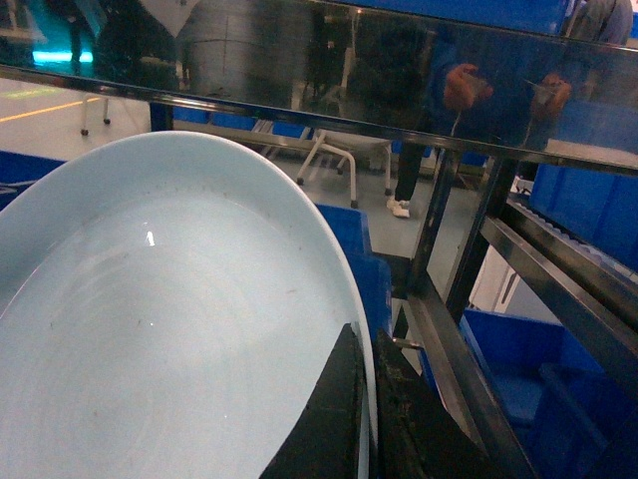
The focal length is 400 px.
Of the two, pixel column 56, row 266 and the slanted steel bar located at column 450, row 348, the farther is the slanted steel bar located at column 450, row 348.
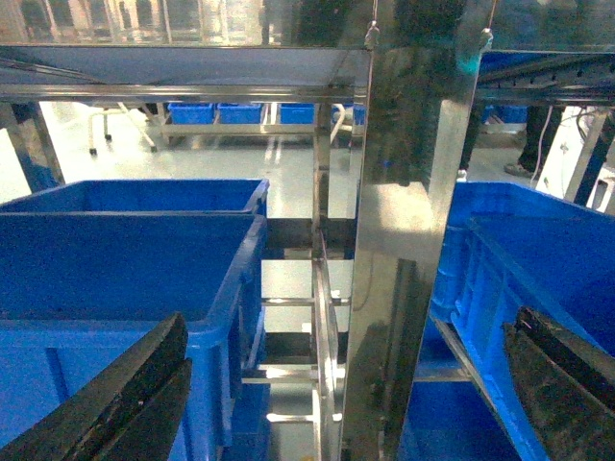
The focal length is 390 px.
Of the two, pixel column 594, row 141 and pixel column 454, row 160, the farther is pixel column 594, row 141.
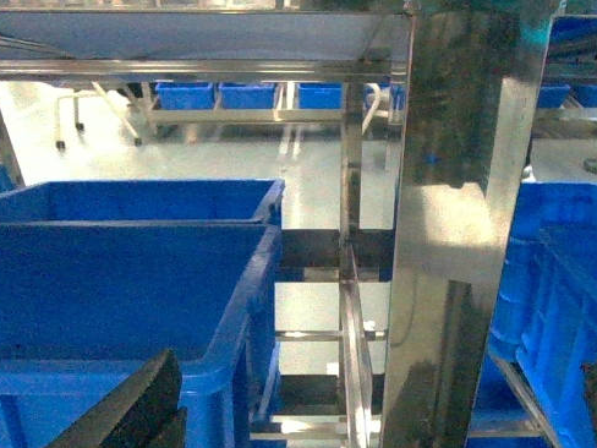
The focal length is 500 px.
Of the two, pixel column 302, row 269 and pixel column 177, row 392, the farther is pixel column 302, row 269.
